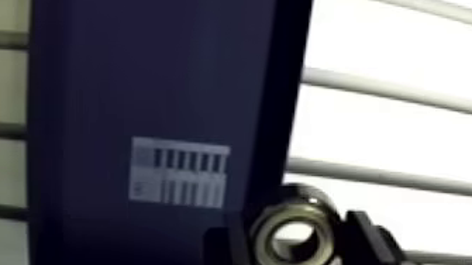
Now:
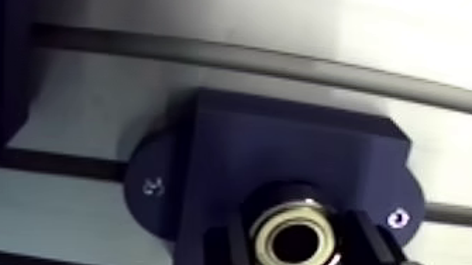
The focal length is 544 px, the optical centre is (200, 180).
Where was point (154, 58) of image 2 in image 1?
hidden
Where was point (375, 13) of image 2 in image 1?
[451, 224]
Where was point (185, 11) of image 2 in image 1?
hidden
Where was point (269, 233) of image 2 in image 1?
moved
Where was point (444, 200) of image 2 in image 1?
out of view
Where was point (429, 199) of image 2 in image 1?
out of view
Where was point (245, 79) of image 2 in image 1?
hidden
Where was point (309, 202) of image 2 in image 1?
moved
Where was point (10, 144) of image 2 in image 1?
out of view
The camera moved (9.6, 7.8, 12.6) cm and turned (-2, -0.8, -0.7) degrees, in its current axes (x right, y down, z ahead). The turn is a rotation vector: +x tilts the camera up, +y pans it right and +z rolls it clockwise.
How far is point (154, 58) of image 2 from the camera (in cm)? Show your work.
In image 1: hidden, so can't triangulate
Depth: about 18.9 cm
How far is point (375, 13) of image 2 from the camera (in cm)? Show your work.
In image 1: (451, 224)
Lens distortion: too large to triangulate
Depth: about 18.0 cm
